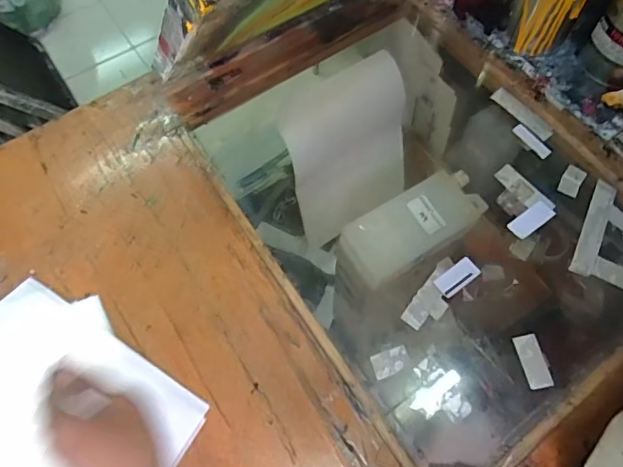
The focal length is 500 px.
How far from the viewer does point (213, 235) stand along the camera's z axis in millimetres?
632

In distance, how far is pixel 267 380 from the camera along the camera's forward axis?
0.556m

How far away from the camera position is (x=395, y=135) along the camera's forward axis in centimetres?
81.0

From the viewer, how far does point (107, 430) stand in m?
0.392

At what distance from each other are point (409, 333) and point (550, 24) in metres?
0.469

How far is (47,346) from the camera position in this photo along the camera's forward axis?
0.575 metres

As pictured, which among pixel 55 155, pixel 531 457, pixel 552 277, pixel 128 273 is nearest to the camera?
pixel 531 457

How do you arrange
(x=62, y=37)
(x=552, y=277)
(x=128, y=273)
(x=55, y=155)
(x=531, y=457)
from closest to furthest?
(x=531, y=457), (x=128, y=273), (x=55, y=155), (x=552, y=277), (x=62, y=37)

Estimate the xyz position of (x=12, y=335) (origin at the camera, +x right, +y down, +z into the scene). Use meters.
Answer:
(-0.323, 0.108, 0.577)

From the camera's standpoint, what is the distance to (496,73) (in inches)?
27.72

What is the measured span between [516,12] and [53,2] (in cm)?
159.2

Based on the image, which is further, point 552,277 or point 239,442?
point 552,277

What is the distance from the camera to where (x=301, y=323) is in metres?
0.577

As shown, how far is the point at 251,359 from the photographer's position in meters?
0.565

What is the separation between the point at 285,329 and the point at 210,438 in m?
0.130

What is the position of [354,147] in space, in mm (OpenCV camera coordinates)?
(73, -142, 792)

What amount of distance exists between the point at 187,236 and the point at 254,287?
11.1 cm

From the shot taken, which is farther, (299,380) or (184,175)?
(184,175)

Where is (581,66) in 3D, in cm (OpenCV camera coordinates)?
(40.1, -24.8, 68.9)

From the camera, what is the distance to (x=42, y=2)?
1.640 m

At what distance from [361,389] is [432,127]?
57.6cm

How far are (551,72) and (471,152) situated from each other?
239mm

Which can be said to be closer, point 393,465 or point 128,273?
point 393,465
